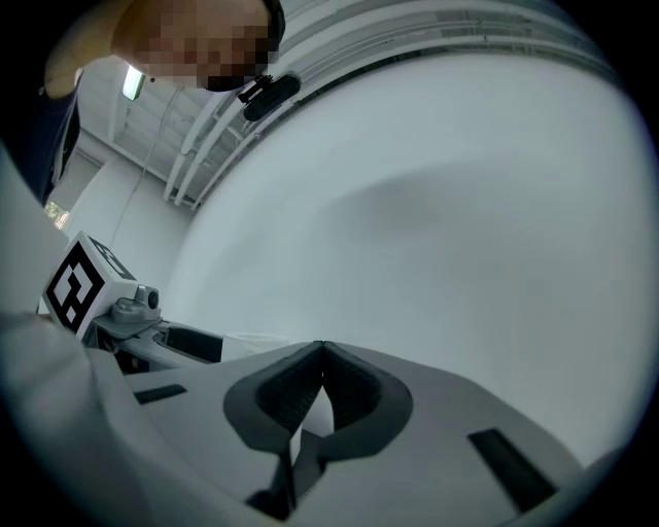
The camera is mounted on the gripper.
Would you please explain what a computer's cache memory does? It keeps frequently used data close to the processor so it can be accessed faster.
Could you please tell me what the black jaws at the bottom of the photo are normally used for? They are normally used for gripping and holding objects.
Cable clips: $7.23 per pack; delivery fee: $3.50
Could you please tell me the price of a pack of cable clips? $7.23 per pack
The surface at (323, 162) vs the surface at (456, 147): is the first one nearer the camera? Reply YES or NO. NO
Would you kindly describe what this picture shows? A fisheye view shows a grey and black gripper in front of a white wall, with a black-and-white patterned marker cube on the left and a person partly visible at the top left.
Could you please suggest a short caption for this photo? Gripper view in a white room
